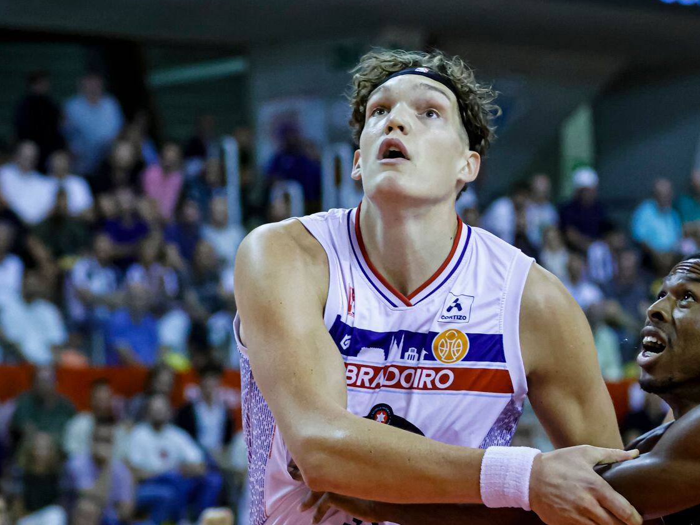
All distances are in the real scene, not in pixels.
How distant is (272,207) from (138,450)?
3963 millimetres

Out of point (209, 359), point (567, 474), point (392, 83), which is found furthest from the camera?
point (209, 359)

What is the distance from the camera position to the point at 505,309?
4.58m

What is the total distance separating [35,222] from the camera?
1486cm

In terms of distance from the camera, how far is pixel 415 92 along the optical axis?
4697mm

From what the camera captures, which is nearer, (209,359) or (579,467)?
(579,467)

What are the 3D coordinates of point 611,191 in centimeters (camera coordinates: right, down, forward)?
(383, -104, 2352)

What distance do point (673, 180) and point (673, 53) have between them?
5.87 feet

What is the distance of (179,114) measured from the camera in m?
23.1

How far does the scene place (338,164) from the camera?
55.8 feet

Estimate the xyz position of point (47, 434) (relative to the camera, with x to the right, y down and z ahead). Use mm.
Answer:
(-2394, 1364, 12395)

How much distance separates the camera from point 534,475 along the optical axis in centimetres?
398

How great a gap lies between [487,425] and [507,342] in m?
0.24

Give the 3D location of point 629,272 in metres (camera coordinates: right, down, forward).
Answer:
(2.99, 0.11, 17.19)

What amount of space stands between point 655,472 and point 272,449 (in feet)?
3.63

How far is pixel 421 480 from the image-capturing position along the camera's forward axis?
158 inches

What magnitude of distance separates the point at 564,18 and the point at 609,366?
231 inches

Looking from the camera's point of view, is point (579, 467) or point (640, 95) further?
point (640, 95)

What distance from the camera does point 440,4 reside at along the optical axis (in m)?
19.1

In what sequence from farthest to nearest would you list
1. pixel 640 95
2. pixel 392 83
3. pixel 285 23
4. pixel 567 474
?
1. pixel 640 95
2. pixel 285 23
3. pixel 392 83
4. pixel 567 474

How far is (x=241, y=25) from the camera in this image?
19.7 metres

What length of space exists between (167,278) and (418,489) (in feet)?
35.7
